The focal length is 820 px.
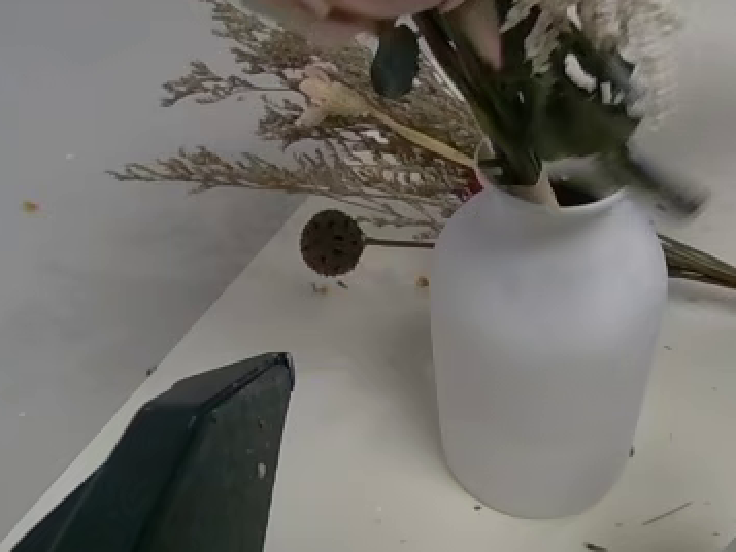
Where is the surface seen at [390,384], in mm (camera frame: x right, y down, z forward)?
(10, 45, 335)

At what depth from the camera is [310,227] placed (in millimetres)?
322

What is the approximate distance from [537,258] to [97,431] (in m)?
0.20

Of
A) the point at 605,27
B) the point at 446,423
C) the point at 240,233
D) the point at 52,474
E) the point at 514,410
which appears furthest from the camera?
the point at 240,233

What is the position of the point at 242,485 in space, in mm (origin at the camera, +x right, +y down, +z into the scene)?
(-13, 22, 87)

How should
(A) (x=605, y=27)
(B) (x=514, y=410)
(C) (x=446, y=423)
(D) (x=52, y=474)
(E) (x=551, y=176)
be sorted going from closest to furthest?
1. (A) (x=605, y=27)
2. (E) (x=551, y=176)
3. (B) (x=514, y=410)
4. (C) (x=446, y=423)
5. (D) (x=52, y=474)

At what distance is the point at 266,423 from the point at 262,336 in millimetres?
267

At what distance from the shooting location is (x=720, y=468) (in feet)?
0.94

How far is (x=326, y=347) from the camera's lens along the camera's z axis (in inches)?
13.95

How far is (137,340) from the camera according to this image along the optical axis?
0.37 metres

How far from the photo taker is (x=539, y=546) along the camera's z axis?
275 millimetres

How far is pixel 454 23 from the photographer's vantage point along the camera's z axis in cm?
16.6

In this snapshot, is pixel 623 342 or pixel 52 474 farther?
pixel 52 474

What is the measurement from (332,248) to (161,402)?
0.24 m

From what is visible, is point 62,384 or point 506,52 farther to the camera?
point 62,384

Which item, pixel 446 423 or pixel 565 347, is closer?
pixel 565 347

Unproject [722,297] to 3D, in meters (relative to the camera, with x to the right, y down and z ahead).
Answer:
(0.160, 0.009, 0.350)

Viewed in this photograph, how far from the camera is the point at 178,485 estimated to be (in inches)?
2.77

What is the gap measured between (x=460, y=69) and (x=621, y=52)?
0.04 meters

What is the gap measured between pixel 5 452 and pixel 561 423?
22.1 centimetres

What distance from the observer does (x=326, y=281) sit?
384 mm

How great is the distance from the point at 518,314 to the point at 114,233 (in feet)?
0.87

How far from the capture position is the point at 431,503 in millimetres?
293
